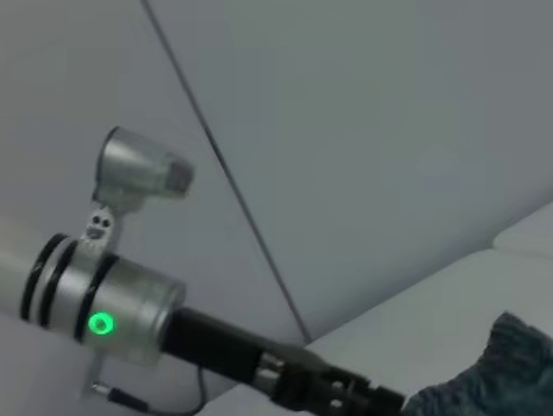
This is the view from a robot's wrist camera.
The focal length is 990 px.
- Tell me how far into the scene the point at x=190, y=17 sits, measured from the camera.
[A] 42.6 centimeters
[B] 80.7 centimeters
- B
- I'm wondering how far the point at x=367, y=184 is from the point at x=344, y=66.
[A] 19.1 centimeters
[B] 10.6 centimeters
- B
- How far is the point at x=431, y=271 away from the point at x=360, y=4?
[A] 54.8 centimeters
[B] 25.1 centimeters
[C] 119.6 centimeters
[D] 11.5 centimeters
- B
